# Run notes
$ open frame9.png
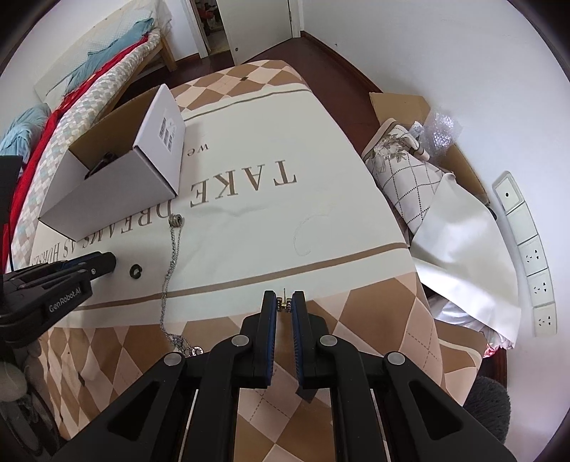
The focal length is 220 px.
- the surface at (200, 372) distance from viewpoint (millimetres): 60
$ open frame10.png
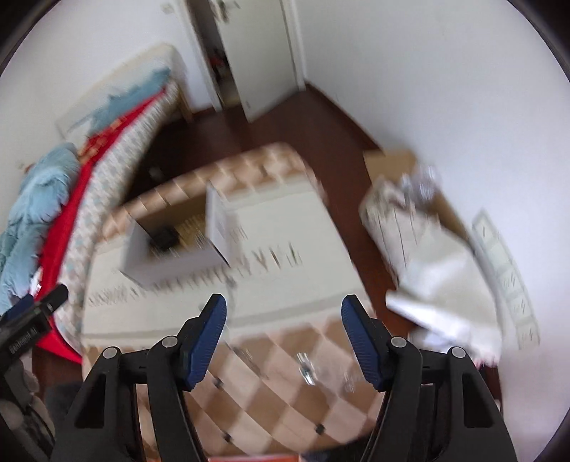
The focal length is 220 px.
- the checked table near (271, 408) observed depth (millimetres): 218
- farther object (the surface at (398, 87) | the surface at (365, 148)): surface at (365, 148)
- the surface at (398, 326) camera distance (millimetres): 631
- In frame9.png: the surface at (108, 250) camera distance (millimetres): 177
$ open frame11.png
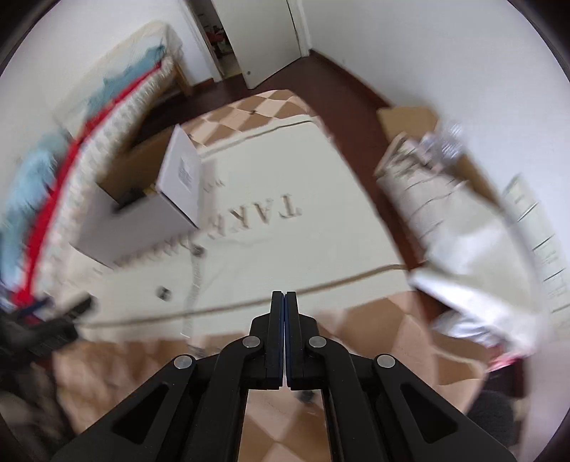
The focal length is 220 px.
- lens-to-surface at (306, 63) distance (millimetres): 1423
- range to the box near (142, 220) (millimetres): 192
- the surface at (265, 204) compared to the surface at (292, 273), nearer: surface at (292, 273)
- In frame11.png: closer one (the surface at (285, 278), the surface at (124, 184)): surface at (285, 278)
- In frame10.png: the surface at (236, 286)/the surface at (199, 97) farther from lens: surface at (199, 97)
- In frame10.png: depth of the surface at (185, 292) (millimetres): 327
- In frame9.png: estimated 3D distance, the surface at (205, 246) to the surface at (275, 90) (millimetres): 223
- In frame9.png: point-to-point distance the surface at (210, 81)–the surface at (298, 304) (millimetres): 369
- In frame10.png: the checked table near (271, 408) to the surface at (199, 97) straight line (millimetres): 2355
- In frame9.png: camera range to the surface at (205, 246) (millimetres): 166
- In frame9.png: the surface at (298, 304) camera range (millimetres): 101
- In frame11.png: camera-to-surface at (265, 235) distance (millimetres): 206
